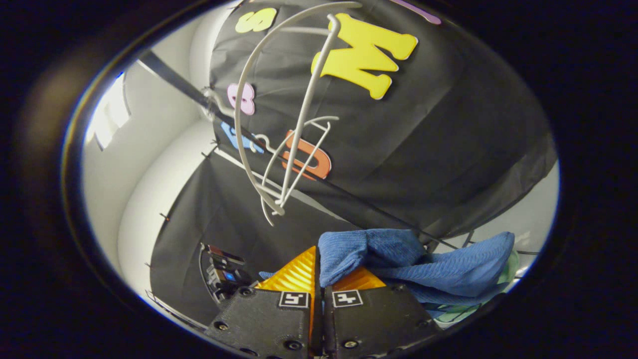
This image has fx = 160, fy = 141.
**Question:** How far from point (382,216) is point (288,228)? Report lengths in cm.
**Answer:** ~58.7 centimeters

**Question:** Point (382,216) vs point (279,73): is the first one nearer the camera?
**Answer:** no

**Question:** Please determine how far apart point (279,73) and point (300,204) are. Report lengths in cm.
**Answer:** ~76.6 centimeters

